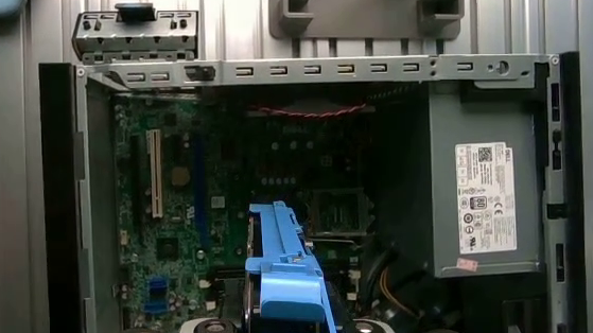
the grey power supply width across (cm): 12
the grey power supply located at [476, 183] ↔ the blue side rail located at [285, 301] distance (cm): 24
proximity winner the blue side rail vs the grey power supply: blue side rail
